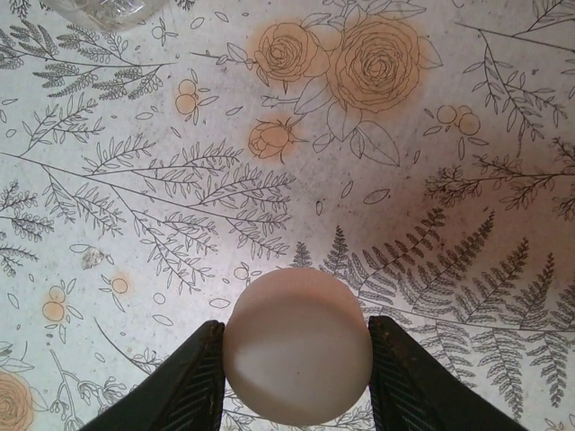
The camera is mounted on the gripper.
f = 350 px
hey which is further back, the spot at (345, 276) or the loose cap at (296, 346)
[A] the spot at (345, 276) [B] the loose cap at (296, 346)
A
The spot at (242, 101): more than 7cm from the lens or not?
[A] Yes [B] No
A
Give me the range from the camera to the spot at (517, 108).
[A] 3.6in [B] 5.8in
B
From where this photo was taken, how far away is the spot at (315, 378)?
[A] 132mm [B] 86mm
B
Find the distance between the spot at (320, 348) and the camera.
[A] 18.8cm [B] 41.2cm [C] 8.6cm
C
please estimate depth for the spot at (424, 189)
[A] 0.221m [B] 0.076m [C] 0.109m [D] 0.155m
D
